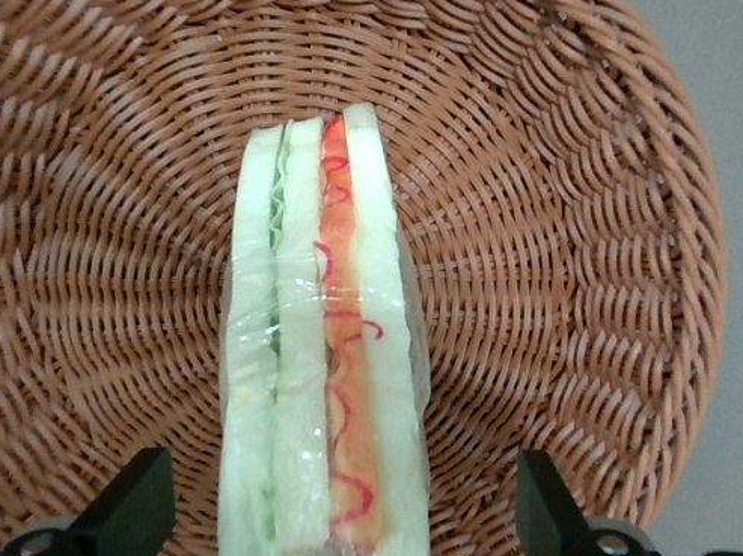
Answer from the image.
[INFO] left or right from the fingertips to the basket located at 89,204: left
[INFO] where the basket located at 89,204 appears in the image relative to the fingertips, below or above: above
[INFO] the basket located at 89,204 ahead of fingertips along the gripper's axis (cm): 7.9
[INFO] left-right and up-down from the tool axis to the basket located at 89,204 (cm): left 10.7; up 6.7
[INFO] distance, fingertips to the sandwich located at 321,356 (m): 0.035
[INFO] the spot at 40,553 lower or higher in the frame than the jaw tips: lower
